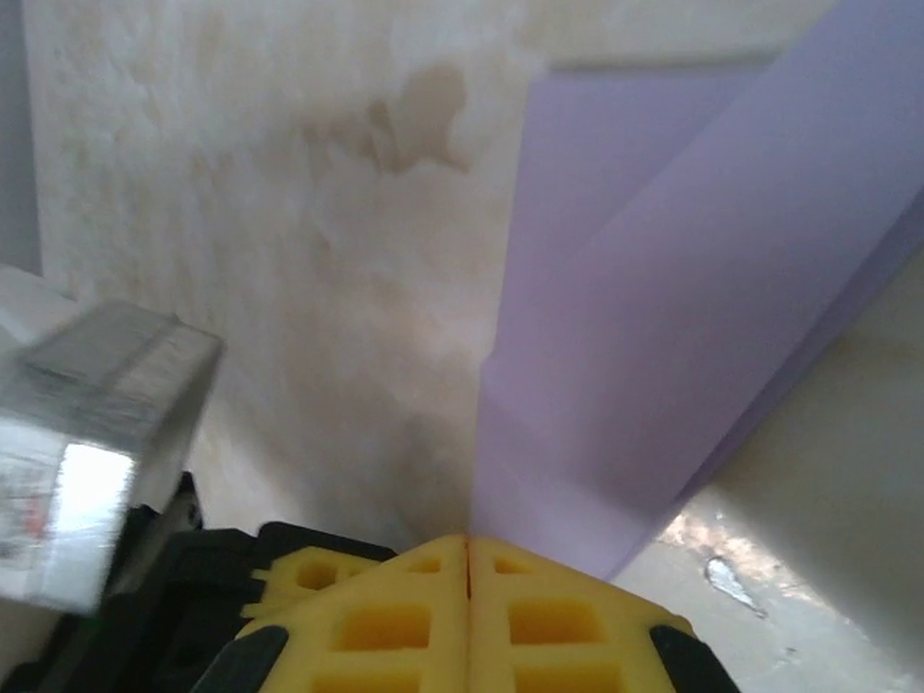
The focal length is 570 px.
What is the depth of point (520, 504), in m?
0.13
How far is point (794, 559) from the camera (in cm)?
9.6
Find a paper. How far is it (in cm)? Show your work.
Position in the image: (656, 328)
Edge pixels: (512, 245), (860, 306)
Apparent size = √((860 − 512)² + (306 − 245)²) = 353 px
Physical size ≈ 6.9 cm
Depth = focal length × physical size / apparent size = 570 × 6.9 / 353 = 11.1 cm
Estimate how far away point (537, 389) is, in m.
0.12
